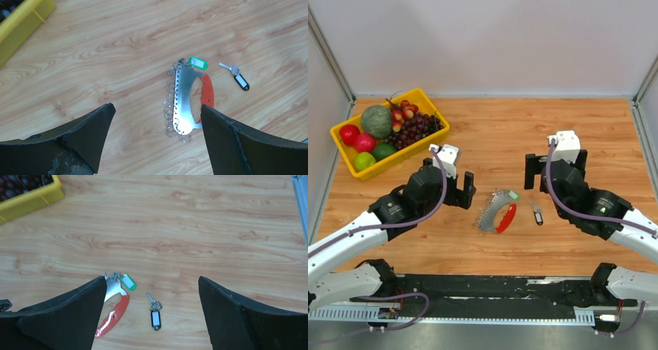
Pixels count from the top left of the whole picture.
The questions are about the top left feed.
**Question:** Relative to my fingertips, how far to the side is the key at (236, 74), in inches?
**Answer:** 7.3in to the right

**Question:** how far do I still have to push forward to be even with the key at (236, 74)
Report lengths in inches.
**Answer:** approximately 6.9in

